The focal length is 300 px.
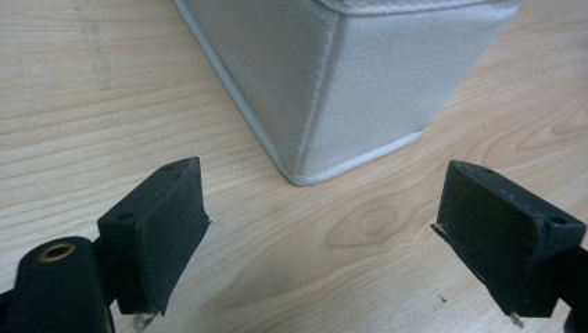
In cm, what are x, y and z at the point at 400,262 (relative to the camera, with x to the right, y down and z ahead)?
(5.2, 4.7, 14.7)

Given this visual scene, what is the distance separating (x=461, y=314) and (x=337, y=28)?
0.14 metres

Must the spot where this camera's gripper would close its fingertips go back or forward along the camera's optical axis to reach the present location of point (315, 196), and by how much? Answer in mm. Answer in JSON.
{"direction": "forward", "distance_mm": 47}

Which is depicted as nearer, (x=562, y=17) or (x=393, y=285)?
(x=393, y=285)

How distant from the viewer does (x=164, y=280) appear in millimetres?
74

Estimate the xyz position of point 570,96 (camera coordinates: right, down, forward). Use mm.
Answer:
(249, -64, 270)

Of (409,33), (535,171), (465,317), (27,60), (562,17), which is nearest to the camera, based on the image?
(409,33)

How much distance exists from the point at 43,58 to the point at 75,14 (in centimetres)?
5.3

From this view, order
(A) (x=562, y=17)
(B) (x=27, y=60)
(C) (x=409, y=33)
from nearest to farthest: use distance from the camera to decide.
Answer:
1. (C) (x=409, y=33)
2. (B) (x=27, y=60)
3. (A) (x=562, y=17)

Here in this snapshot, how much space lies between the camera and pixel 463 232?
0.09 meters

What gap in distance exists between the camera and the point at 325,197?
16.1cm

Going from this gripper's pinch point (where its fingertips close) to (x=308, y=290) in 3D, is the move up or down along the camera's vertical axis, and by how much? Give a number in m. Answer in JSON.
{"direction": "down", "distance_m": 0.047}

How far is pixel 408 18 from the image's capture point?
0.10 metres

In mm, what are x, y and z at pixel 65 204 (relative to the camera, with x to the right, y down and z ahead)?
(-103, 17, 135)

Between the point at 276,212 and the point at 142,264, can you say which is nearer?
the point at 142,264

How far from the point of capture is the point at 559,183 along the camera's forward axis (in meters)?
0.20

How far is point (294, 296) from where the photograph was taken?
129mm

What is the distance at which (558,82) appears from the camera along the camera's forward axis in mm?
281

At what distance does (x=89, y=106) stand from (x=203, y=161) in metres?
0.07

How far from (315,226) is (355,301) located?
0.126 ft

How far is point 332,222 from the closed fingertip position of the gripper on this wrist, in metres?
0.05

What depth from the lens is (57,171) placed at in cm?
14.3

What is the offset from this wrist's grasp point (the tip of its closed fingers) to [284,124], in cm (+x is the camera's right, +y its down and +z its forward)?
(-1.4, -2.8, 2.9)

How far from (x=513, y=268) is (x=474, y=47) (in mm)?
109

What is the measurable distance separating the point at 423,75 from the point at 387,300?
0.337 ft

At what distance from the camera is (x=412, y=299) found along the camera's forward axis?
137mm

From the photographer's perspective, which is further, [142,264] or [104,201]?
[104,201]
